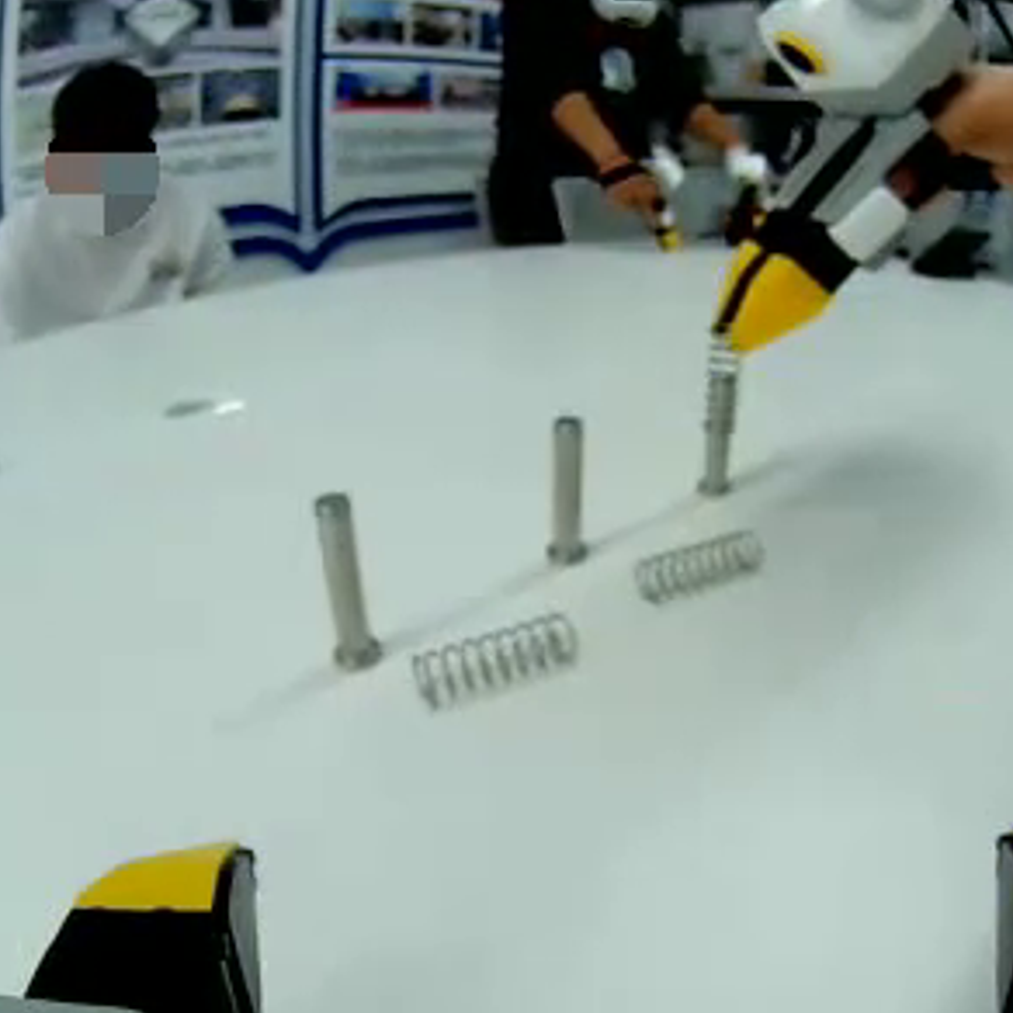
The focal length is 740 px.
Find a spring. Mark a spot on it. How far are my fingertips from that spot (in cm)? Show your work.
Where the fingertips would meet: pixel (632, 853), depth: about 11.6 cm
Spring: pixel (480, 664), depth: about 23.7 cm
Ahead = object depth - fingertip depth = 23.7 - 11.6 = 12.1 cm
Right of the fingertips: about -4.7 cm
Down from the fingertips: about -0.7 cm
Distance = sqrt(ahead^2 + right^2 + down^2) = sqrt(12.1^2 + (-4.7)^2 + (-0.7)^2) = 13.0 cm
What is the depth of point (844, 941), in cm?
14.4
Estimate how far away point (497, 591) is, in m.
0.277
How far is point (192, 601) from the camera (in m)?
0.257
